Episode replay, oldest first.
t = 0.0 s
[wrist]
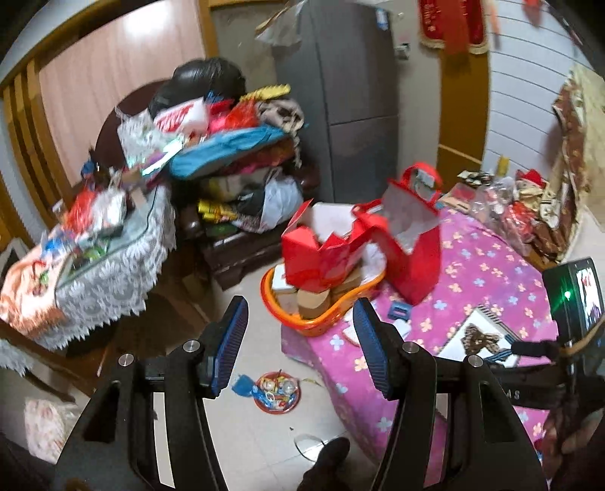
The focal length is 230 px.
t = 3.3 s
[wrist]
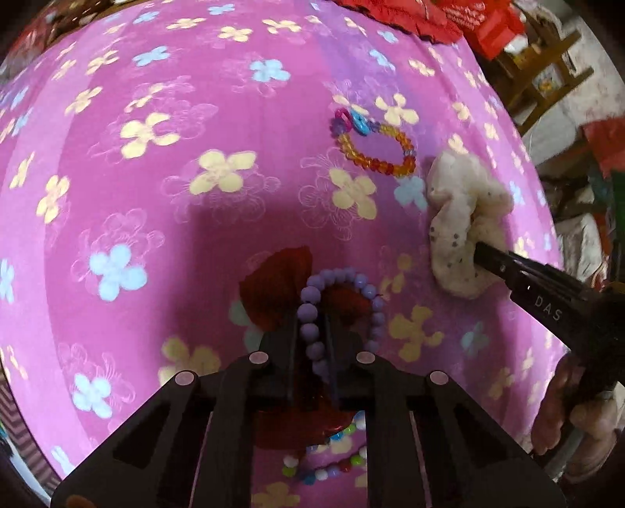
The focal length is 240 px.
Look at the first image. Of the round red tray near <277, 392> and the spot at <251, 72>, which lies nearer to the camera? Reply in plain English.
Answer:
Of the round red tray near <277, 392> and the spot at <251, 72>, the camera is closer to the round red tray near <277, 392>.
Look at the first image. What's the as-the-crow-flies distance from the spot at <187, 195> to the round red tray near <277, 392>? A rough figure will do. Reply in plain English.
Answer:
Straight-line distance, the spot at <187, 195> to the round red tray near <277, 392>: 1046 millimeters.
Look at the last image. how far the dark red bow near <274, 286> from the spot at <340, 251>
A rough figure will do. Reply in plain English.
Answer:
Taking depth into account, the dark red bow near <274, 286> and the spot at <340, 251> are 50 millimeters apart.
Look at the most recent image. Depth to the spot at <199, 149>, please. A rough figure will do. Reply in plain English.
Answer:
The distance between the lens and the spot at <199, 149> is 136 millimeters.
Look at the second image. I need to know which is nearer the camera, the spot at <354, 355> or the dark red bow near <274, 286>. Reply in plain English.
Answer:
In the comparison between the spot at <354, 355> and the dark red bow near <274, 286>, the closer to the camera is the spot at <354, 355>.
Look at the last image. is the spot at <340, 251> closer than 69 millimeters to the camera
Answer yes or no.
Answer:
No.
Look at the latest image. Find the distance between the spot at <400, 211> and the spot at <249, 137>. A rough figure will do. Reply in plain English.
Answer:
The 3D distance between the spot at <400, 211> and the spot at <249, 137> comes to 121 millimeters.
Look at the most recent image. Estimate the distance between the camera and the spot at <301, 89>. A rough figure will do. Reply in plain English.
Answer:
Relative to the camera, the spot at <301, 89> sits at a depth of 166 millimeters.
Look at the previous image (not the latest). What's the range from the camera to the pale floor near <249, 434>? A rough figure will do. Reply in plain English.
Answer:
From where the picture was taken, the pale floor near <249, 434> is about 730 millimeters away.
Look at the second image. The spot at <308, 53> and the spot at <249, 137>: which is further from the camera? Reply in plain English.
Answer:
Measured from the camera, the farther of the spot at <308, 53> and the spot at <249, 137> is the spot at <308, 53>.
